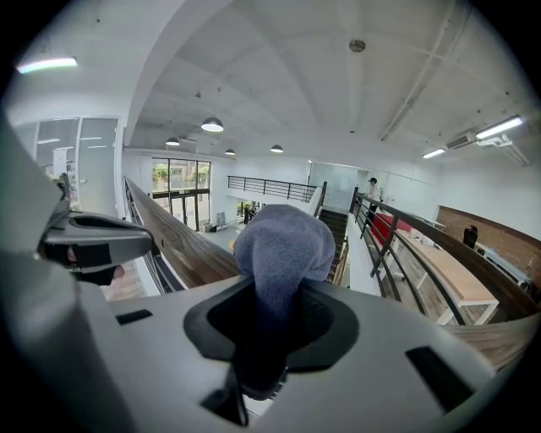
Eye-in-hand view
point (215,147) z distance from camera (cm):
676
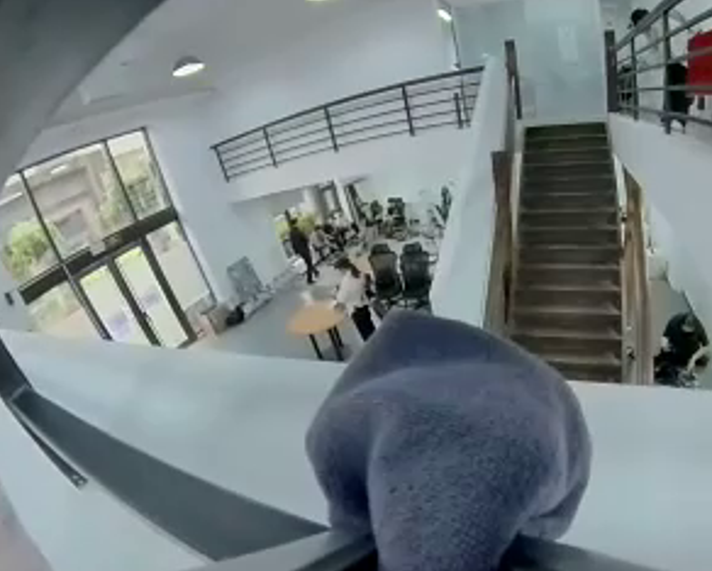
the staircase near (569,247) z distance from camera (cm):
380
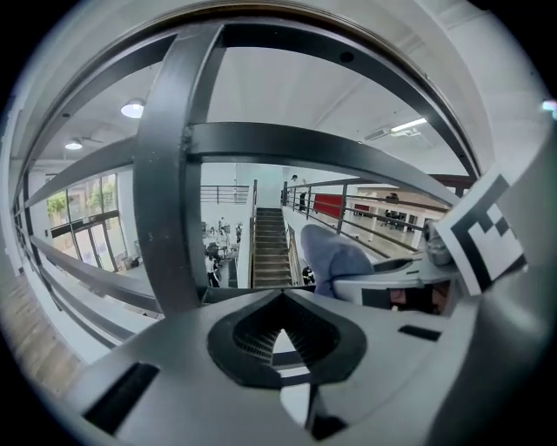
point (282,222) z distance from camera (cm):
553
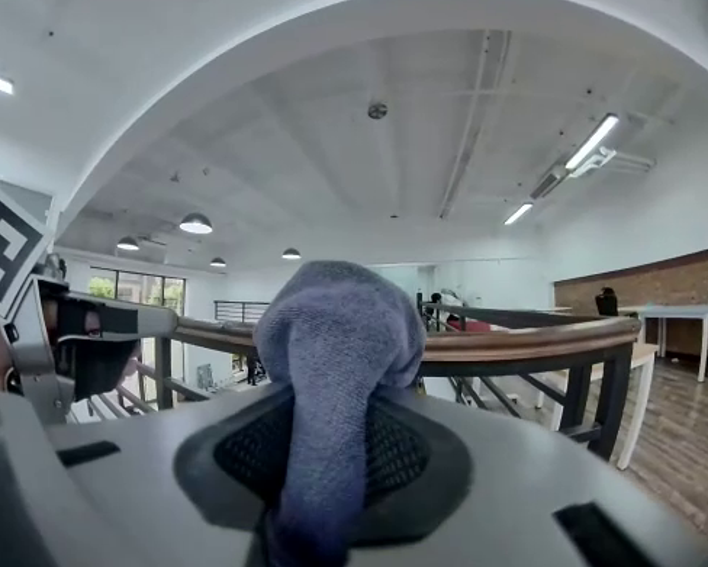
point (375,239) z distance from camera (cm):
664
